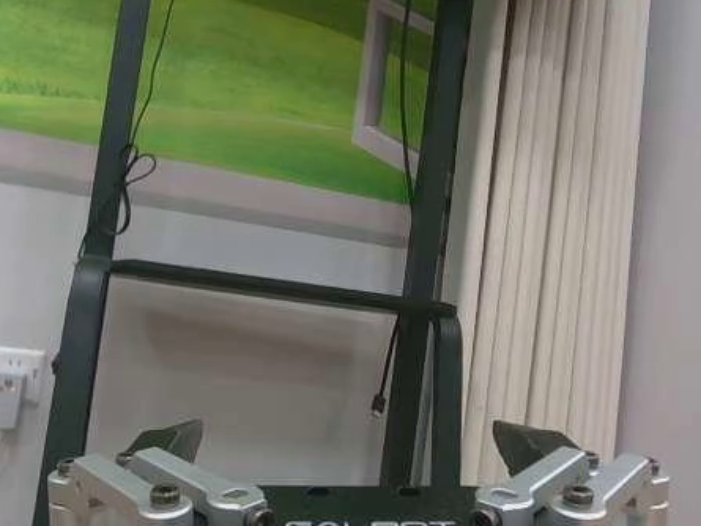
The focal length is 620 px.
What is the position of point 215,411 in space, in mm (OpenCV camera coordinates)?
(-232, 255, 1035)

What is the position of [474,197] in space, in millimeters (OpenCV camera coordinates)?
(213, -111, 1081)

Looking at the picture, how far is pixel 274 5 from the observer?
1101mm

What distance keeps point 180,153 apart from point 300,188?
0.215 meters

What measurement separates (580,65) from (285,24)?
0.542 metres

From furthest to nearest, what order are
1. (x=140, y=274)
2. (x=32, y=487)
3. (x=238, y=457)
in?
(x=238, y=457) → (x=32, y=487) → (x=140, y=274)

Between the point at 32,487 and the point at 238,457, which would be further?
the point at 238,457

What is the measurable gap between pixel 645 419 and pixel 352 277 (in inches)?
23.57

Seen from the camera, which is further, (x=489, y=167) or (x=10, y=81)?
(x=489, y=167)

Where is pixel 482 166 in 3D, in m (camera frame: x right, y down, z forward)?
(0.227, -0.166, 1.086)

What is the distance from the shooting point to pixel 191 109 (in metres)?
1.039

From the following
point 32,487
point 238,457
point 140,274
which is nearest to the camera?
point 140,274

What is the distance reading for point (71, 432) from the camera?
2.322 feet

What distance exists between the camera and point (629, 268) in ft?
4.008

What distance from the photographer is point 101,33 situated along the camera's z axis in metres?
0.989

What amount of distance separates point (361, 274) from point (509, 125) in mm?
371

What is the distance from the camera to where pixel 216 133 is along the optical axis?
1.054 m

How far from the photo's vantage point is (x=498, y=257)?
3.556 ft

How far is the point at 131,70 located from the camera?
0.888 meters

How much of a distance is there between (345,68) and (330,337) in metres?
0.494

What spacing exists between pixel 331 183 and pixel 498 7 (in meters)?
0.426

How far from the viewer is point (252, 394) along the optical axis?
1064 mm
